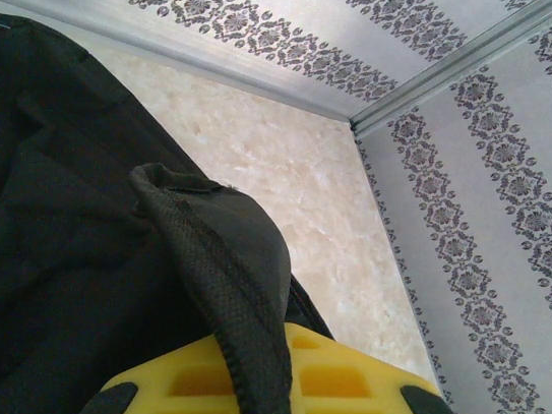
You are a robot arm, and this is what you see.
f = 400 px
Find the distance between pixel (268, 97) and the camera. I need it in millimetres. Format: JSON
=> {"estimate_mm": 628}
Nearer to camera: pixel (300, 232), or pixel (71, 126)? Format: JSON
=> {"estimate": "pixel (71, 126)"}
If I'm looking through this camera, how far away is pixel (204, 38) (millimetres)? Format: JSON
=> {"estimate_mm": 511}
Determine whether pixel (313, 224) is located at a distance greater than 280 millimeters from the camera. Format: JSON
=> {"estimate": true}
